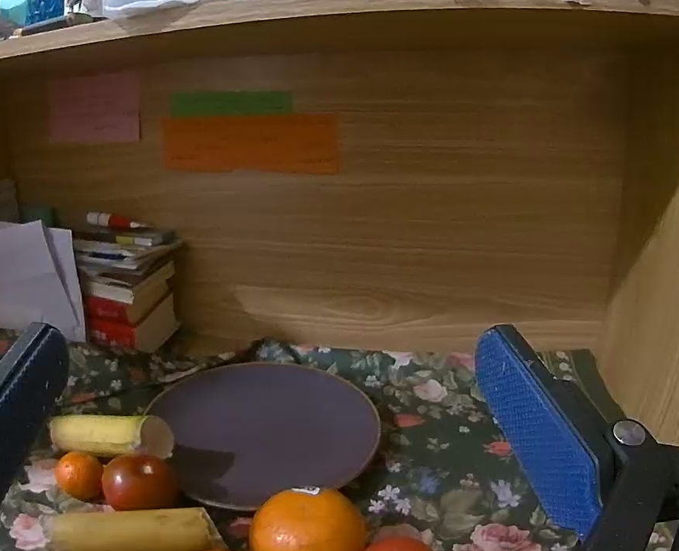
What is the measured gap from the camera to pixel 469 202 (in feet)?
1.598

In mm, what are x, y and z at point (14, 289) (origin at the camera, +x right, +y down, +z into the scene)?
(-355, 28, 447)

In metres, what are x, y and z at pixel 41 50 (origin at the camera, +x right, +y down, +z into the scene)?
(-0.224, -0.166, 0.285)

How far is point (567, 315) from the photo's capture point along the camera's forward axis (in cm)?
50.7

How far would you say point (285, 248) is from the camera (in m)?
0.537

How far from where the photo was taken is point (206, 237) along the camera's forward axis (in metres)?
0.548

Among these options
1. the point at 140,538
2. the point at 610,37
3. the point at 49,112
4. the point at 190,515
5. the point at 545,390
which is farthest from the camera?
the point at 49,112

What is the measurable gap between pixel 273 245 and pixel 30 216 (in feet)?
1.151

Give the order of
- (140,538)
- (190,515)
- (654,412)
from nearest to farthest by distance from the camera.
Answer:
(140,538), (190,515), (654,412)

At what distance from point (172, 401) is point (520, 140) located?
0.420 meters

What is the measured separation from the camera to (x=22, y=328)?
0.460 meters

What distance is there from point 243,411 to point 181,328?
216mm

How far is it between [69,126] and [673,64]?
0.677 metres

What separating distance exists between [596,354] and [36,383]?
56.0 centimetres

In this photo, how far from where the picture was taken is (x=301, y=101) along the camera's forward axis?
1.569ft

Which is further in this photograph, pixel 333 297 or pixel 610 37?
pixel 333 297

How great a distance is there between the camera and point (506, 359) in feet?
0.339

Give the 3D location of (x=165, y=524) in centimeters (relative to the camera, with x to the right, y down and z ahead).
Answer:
(-9.6, 15.5, 25.0)

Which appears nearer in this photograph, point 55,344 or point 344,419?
point 55,344

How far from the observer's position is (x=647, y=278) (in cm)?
38.9

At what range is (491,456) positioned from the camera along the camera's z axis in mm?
368

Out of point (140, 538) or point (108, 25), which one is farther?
point (108, 25)

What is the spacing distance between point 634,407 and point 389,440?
0.240 meters
